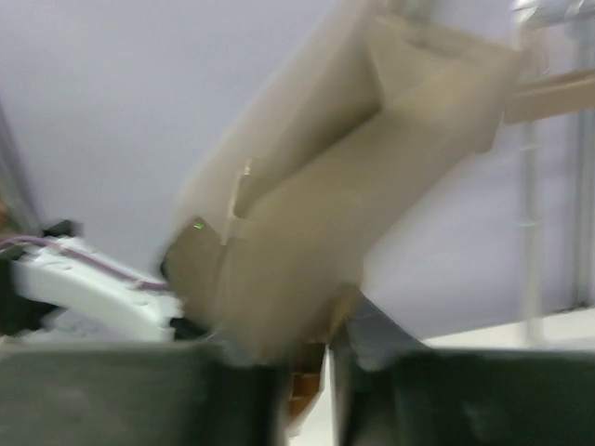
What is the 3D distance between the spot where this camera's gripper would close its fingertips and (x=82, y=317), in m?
0.367

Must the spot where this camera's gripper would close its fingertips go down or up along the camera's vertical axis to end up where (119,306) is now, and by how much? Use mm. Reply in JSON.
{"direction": "down", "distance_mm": 65}

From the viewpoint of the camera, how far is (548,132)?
0.686 m

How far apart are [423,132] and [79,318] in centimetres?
45.8

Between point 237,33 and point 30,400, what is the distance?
0.711m

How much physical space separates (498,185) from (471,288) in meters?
0.222

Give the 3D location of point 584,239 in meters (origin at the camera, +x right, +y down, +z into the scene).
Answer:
(0.544, 0.031, 0.731)

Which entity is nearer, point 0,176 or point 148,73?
point 148,73

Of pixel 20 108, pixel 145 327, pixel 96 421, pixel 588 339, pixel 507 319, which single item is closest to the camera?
pixel 96 421

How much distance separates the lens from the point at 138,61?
686mm

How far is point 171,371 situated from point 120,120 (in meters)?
0.775

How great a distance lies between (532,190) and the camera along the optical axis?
0.570 metres

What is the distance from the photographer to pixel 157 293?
0.420 metres

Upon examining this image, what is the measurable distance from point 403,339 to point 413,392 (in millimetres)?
36

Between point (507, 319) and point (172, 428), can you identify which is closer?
point (172, 428)

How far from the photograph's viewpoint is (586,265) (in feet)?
2.459

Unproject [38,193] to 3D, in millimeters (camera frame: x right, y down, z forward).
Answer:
(-489, -55, 780)

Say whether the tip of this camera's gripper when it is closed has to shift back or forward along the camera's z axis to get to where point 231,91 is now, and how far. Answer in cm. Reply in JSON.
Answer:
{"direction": "forward", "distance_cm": 54.5}

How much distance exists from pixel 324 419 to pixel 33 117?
2.394 ft

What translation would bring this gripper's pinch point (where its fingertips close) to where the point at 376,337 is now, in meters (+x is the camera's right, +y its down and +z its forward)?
(0.010, 0.005, -0.071)

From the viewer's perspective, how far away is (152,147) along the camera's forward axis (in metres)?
0.736

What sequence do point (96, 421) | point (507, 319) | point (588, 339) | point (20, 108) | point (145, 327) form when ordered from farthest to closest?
point (507, 319) > point (20, 108) > point (588, 339) > point (145, 327) > point (96, 421)

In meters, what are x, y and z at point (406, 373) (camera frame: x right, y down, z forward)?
(0.011, 0.016, 0.041)

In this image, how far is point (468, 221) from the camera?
2.483ft

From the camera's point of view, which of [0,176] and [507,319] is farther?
[507,319]

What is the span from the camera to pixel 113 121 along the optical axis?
0.723 meters

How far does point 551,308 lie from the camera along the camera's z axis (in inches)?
32.12
